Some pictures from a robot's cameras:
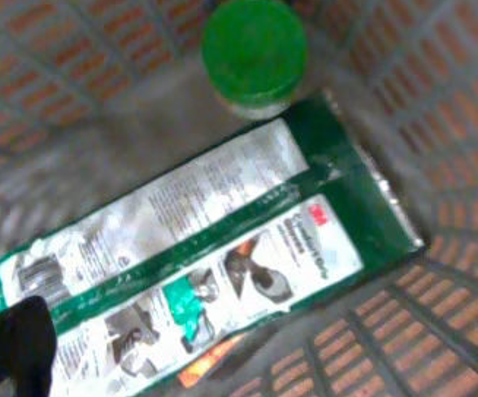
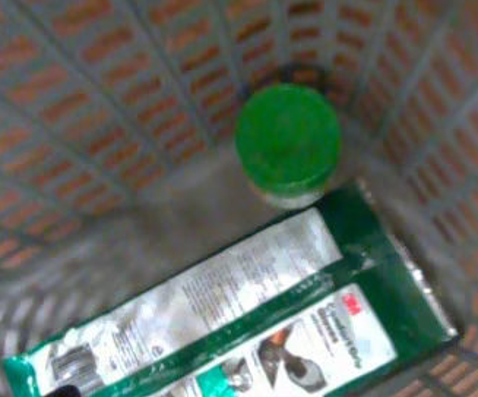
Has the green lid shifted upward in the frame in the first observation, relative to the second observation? yes
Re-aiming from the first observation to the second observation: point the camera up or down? up
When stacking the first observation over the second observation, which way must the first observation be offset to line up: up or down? down
